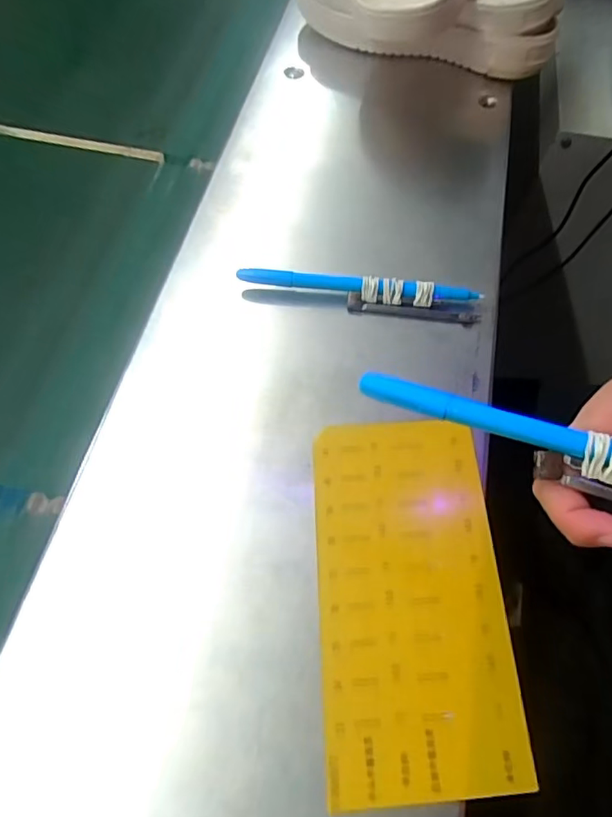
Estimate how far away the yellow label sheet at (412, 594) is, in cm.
29.0
